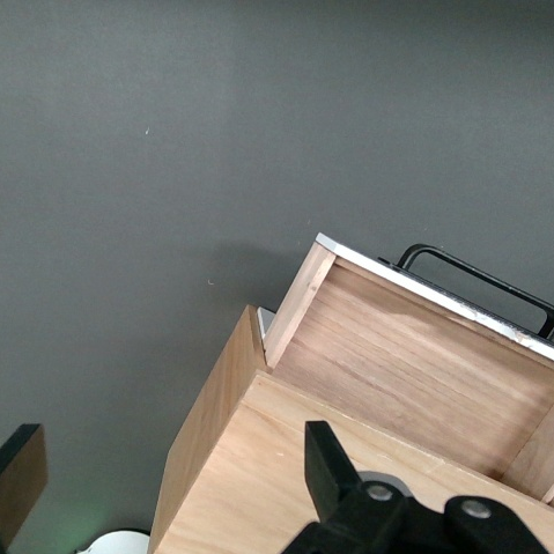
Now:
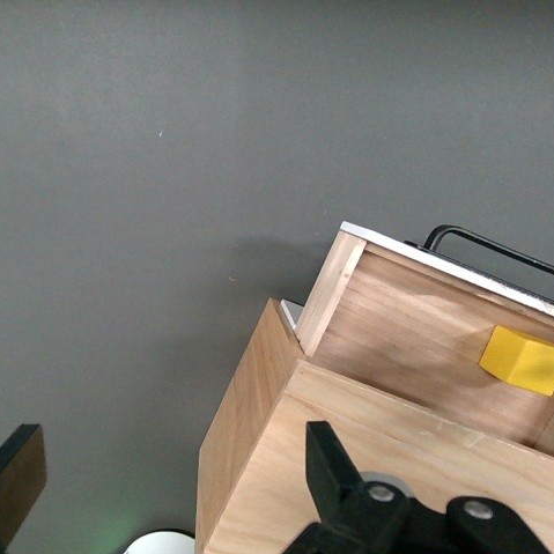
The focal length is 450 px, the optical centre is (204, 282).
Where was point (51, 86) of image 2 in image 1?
[40, 76]
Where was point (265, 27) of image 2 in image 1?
[258, 30]
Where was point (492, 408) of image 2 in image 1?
[461, 435]
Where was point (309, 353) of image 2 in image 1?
[271, 364]
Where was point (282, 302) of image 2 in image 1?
[259, 309]
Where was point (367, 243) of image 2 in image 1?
[336, 257]
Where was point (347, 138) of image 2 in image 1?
[335, 148]
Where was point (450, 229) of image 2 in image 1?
[425, 249]
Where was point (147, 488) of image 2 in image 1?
[114, 486]
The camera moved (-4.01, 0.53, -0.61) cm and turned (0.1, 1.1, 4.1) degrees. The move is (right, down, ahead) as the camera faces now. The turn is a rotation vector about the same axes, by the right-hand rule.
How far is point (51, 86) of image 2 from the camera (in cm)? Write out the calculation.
Match in image 1: (40, 76)
Lens distortion: small
With the camera's turn undone = (40, 76) rotated by (-0.1, -1.1, -4.1) degrees = (16, 88)
Disparity in x = 16 - 51 = -35 px
Pixels from centre = 16 - 204 = -188 px
Depth = (focal length × move right - pixels from centre × move ahead) / disparity = (450 × (-4.01) - (-188) × (-0.61)) / (-35) = (-1804.5 - 114.68) / (-35) = -1919.18 / (-35) = 54.8 cm
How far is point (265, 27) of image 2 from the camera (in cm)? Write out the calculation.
Match in image 1: (258, 30)
Lens distortion: small
With the camera's turn undone = (258, 30) rotated by (-0.1, -1.1, -4.1) degrees = (231, 29)
Disparity in x = 231 - 265 = -34 px
Pixels from centre = 231 - 204 = 27 px
Depth = (focal length × move right - pixels from centre × move ahead) / disparity = (450 × (-4.01) - 27 × (-0.61)) / (-34) = (-1804.5 - (-16.47)) / (-34) = -1788.03 / (-34) = 52.6 cm
